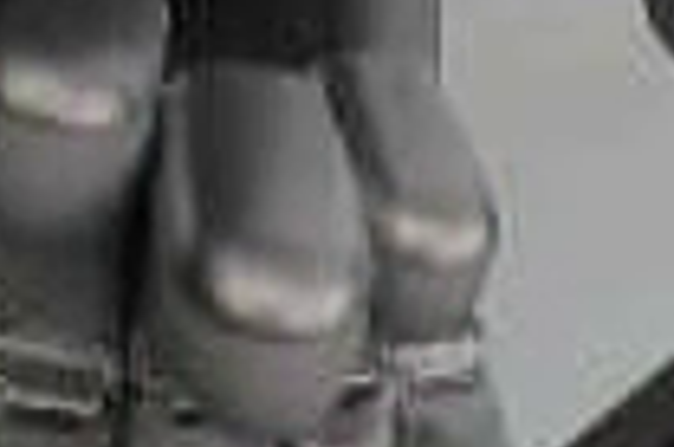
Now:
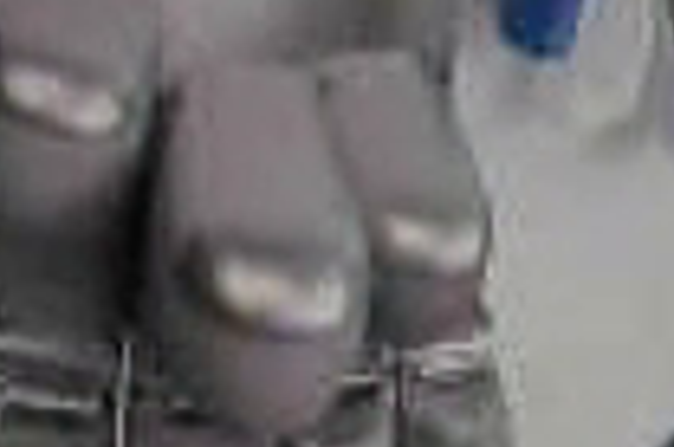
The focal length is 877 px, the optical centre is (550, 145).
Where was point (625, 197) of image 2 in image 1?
out of view
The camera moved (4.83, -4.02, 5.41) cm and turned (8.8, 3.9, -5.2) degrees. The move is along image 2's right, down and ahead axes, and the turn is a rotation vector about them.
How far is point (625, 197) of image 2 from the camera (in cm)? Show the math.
Same point in image 1: out of view, so can't triangulate
Depth by eye ≈ 23.0 cm
